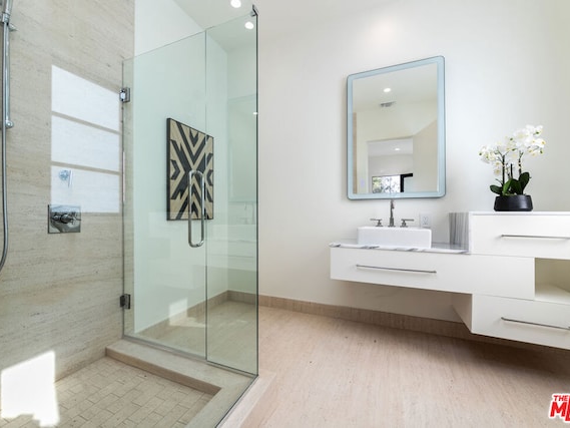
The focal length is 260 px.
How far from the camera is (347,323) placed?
2.26m

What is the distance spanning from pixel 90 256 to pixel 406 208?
2.27 metres

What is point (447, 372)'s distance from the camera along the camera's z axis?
5.13ft

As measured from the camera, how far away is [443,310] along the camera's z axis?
205 cm

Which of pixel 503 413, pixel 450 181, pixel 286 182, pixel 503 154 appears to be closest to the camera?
pixel 503 413

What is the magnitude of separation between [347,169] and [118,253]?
6.26ft

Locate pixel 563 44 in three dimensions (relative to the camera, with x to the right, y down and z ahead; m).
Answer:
(1.88, -1.15, 1.80)

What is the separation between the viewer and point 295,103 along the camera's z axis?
254cm

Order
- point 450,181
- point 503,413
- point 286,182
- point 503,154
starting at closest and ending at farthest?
point 503,413 → point 503,154 → point 450,181 → point 286,182

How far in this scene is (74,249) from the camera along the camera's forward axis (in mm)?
1403

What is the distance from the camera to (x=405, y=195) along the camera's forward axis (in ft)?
7.01

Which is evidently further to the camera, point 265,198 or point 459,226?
point 265,198

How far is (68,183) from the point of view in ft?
4.44

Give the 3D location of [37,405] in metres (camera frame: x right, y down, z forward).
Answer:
(-1.12, 0.87, 1.12)

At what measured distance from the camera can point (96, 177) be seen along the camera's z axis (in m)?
1.50

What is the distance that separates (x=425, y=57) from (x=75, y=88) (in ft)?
8.11

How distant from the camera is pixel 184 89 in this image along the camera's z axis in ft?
5.73

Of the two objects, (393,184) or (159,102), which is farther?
(393,184)

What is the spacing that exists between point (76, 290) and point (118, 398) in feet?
2.07

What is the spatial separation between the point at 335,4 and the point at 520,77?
60.1 inches

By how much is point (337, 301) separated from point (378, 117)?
65.5 inches

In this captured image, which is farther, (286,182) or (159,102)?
(286,182)

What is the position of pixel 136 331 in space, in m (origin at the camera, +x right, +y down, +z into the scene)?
(-1.01, 0.79, 1.71)
